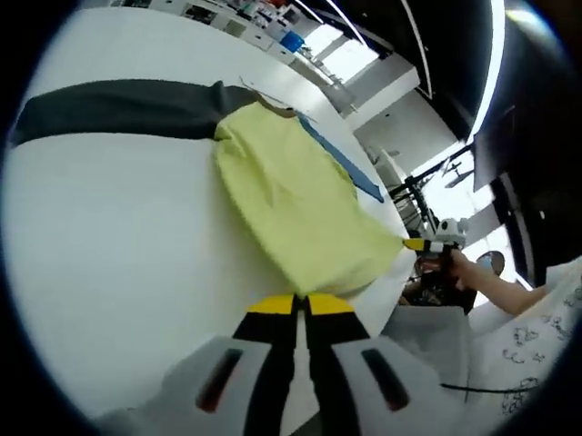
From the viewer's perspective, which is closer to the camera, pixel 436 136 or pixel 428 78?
pixel 428 78

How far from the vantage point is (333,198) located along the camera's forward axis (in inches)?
14.02

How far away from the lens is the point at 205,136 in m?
0.21

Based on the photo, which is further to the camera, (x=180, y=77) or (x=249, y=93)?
(x=249, y=93)

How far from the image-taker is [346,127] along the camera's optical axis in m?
0.90

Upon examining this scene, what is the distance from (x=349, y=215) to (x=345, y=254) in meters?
0.11

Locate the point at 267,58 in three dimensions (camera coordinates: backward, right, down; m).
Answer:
(-0.662, -0.141, -0.709)

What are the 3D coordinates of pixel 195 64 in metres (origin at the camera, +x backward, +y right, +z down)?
(-0.263, -0.211, -0.305)

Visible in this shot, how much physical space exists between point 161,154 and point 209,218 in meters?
0.09

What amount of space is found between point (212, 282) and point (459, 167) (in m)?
2.30

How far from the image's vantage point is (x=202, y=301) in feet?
0.41

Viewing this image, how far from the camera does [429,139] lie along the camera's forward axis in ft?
12.72

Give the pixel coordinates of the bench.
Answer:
[109,253]

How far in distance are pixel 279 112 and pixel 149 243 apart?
36.3 centimetres

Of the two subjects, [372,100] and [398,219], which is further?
[372,100]

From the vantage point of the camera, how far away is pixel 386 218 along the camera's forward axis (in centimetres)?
60.1

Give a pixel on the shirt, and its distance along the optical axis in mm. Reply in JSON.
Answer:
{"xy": [296, 204], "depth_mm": 262}

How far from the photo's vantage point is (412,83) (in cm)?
330.1

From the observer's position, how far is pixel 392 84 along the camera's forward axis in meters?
3.30
